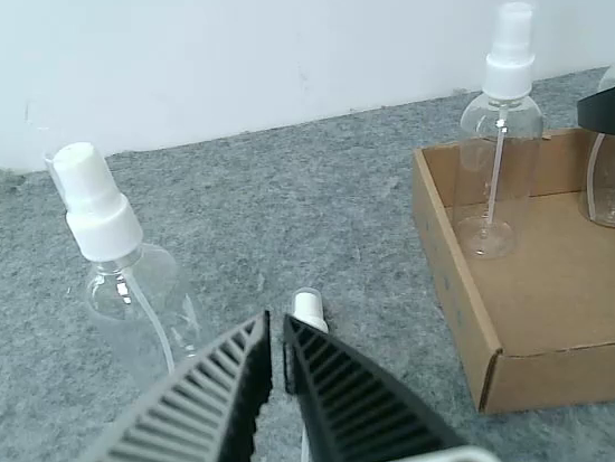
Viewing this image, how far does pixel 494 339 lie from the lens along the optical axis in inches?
10.02

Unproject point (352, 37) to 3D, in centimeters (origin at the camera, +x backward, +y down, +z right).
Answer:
(-55.2, -20.9, 4.9)

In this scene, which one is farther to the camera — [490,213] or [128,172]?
[128,172]

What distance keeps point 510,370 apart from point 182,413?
213 millimetres

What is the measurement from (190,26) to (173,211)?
0.192 metres

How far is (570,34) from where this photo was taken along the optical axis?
0.567 m

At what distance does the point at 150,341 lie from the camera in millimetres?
285

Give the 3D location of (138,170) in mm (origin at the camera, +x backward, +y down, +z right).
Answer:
(-569, -67, -187)

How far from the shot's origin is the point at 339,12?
533 millimetres

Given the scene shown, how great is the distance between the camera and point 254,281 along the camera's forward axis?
421 millimetres

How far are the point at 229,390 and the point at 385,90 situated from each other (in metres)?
0.547

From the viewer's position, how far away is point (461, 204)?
1.264 feet

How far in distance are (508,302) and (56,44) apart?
494mm

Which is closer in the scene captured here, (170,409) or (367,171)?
(170,409)

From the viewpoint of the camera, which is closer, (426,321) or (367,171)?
(426,321)

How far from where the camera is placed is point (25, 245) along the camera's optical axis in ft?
1.568

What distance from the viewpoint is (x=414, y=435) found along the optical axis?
0.088m

